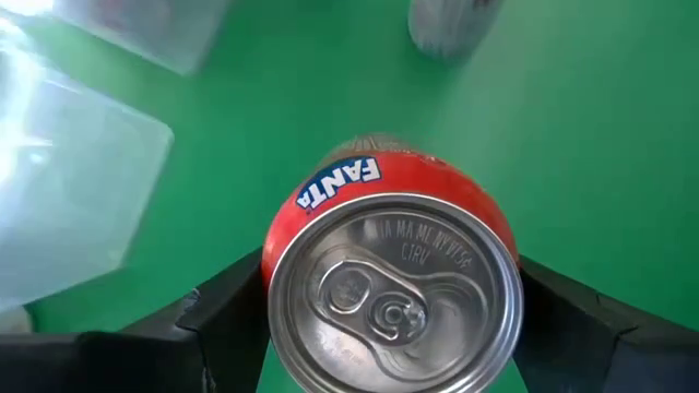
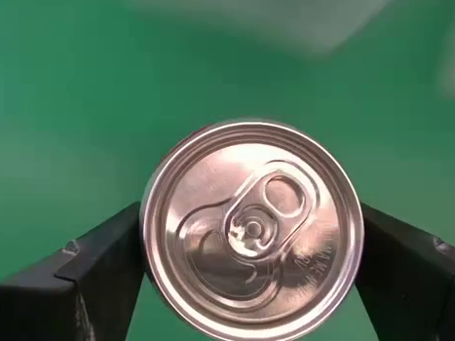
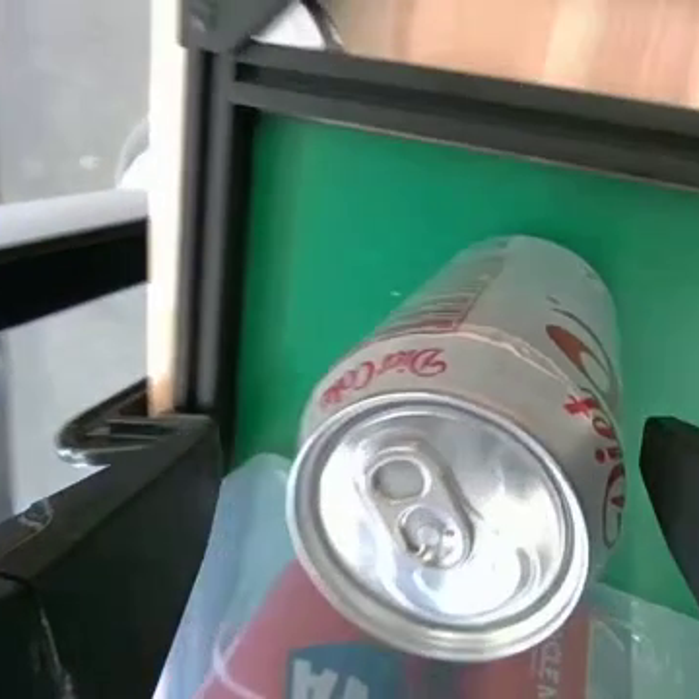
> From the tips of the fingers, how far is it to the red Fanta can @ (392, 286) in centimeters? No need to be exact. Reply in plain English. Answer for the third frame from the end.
Distance is 3 cm.
